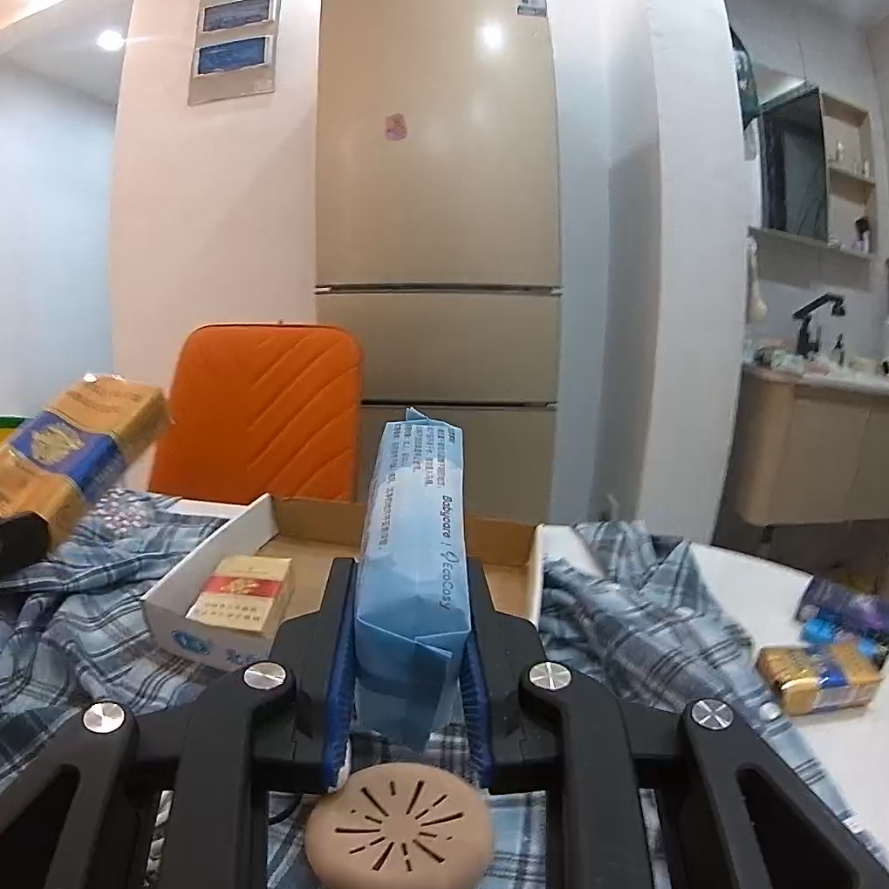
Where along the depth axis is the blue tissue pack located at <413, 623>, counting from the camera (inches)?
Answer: Its depth is about 4 in.
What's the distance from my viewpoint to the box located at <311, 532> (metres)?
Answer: About 0.46 m from the camera.
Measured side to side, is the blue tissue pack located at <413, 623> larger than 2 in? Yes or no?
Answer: No.
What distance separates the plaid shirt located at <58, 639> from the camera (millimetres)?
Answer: Estimated at 272 mm.
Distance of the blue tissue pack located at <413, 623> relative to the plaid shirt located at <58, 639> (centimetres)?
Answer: I get 30 cm.
